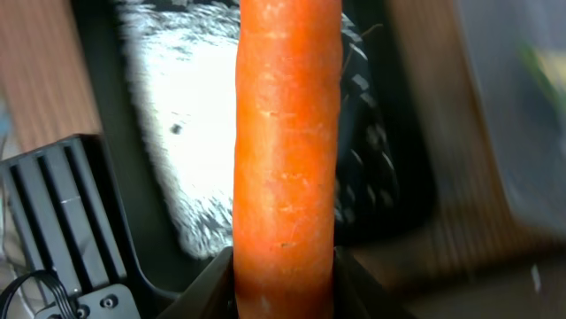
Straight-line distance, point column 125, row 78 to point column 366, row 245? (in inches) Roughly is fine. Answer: 8
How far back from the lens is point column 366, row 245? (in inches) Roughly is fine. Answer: 8
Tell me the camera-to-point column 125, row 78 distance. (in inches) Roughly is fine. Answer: 8
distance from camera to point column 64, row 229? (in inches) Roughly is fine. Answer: 7
